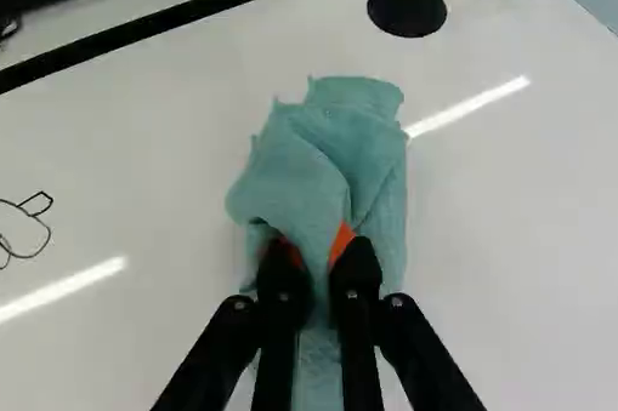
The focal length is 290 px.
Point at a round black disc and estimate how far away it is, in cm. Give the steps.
Pixel: (406, 10)
Edge pixels: (368, 9), (446, 9)
Span in the image = 446 − 368 = 78 px
True span ≈ 9.0 cm
Distance = focal length × true span ÷ span in the image = 290 × 9.0 ÷ 78 = 33.5 cm
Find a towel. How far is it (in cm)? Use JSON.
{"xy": [324, 167], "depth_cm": 14.8}
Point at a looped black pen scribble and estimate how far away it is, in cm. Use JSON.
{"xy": [11, 252], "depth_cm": 23.0}
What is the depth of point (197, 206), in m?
0.25
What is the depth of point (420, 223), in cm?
24.3
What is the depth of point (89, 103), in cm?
28.7
